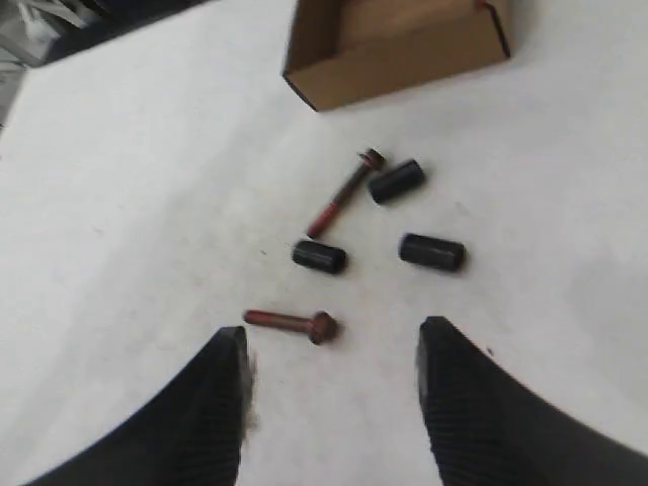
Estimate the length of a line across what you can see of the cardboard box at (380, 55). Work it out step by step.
Actual size: about 14.2 cm
Endpoints: (287, 55), (509, 55)
Size in the image = 509 - 287 = 222 px
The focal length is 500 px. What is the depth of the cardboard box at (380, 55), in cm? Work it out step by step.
Distance from the camera = focal length * actual size / size in the image = 500 * 14.2 / 222 = 32.0 cm
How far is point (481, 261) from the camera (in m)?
0.255
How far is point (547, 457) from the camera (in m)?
0.071
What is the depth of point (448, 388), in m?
0.098
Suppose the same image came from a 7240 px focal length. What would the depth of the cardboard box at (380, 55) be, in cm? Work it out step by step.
Distance from the camera = focal length * actual size / size in the image = 7240 * 14.2 / 222 = 463.1 cm
